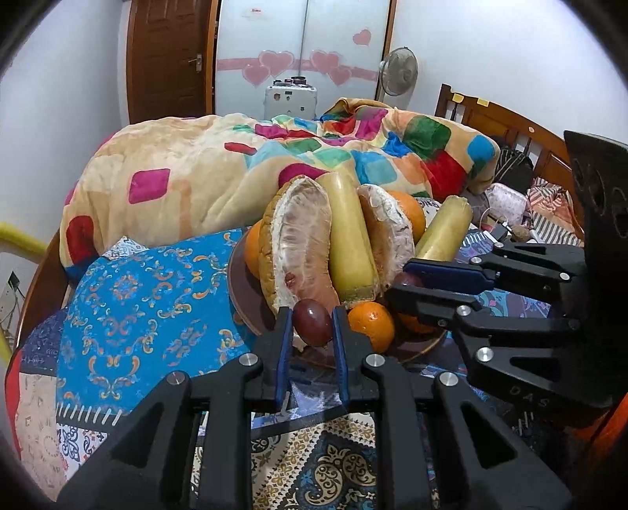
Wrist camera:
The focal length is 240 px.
(1) Tell me how far into the scene the small orange near 371,324 sits, measured from the camera.
A: 0.063 m B: 0.132 m C: 0.275 m D: 0.030 m
Solution: B
(2) For this image, determine the depth of point 309,98.
A: 2.439 m B: 1.413 m
Solution: B
(3) Relative to the camera, is point 463,172 nearer than point 403,306?
A: Yes B: No
Solution: B
(4) Say whether point 317,245 is located less than 0.1 m from the camera that shot this.
A: Yes B: No
Solution: B
(5) Depth to point 355,155, please.
A: 0.183 m B: 0.956 m C: 0.317 m D: 0.551 m
Solution: D
